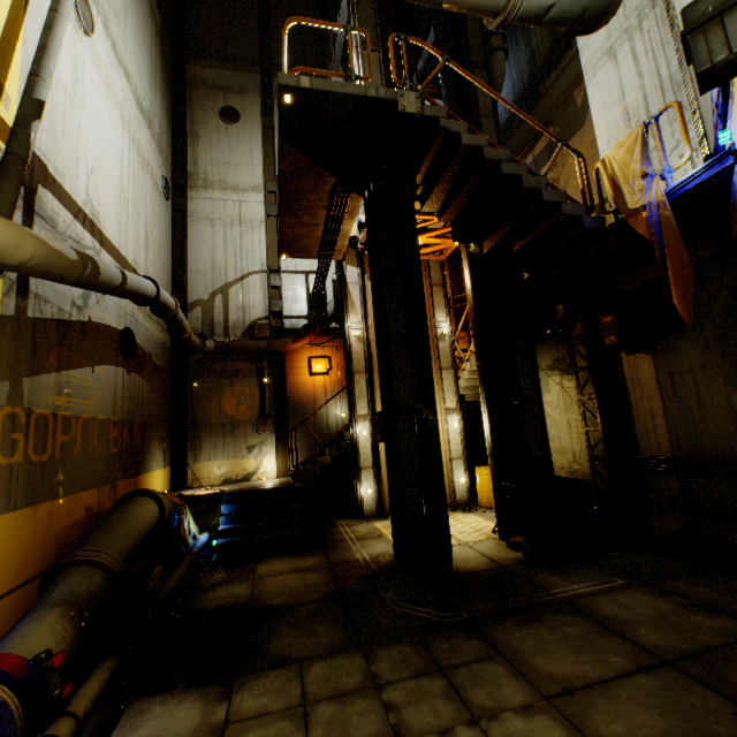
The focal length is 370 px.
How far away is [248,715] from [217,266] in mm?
13481

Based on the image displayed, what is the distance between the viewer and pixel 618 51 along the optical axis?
8.57 meters

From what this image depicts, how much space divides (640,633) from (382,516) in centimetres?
753

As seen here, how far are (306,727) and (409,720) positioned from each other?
0.96m

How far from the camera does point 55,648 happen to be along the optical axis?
3877mm

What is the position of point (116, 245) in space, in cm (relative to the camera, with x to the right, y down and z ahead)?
(-602, -293, 881)

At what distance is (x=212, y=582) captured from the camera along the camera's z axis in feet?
23.5

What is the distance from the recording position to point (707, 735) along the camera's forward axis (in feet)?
9.90

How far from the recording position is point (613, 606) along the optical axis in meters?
5.10

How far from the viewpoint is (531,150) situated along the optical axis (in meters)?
11.6

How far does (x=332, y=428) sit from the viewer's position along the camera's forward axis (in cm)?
1393

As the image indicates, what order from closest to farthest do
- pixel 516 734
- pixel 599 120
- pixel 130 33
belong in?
pixel 516 734
pixel 599 120
pixel 130 33

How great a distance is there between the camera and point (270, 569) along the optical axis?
7578 millimetres

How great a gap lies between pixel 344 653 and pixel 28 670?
10.3ft

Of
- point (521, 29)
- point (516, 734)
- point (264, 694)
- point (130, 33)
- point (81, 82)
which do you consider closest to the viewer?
point (516, 734)

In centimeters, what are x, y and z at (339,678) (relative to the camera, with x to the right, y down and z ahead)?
(-32, 342, 407)

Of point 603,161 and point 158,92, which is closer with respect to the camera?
point 603,161

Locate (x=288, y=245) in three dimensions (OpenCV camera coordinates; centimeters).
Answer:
(-236, -362, 1088)

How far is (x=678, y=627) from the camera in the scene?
451cm

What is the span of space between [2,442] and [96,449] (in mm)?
2627

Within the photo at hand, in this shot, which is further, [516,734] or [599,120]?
[599,120]

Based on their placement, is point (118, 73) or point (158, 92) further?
point (158, 92)

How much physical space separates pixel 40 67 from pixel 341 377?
10.8m
